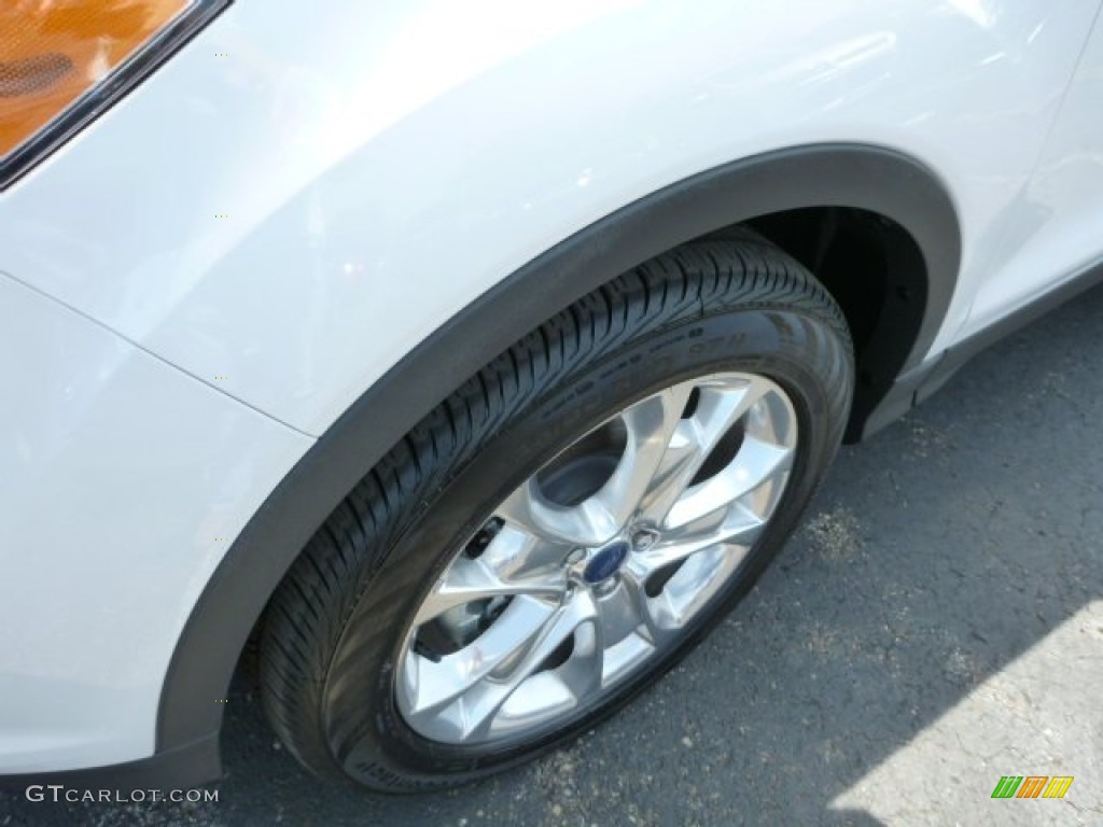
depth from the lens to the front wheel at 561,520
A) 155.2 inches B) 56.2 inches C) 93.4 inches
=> B)
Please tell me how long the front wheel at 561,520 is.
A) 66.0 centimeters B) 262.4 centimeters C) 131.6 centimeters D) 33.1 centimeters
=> A)
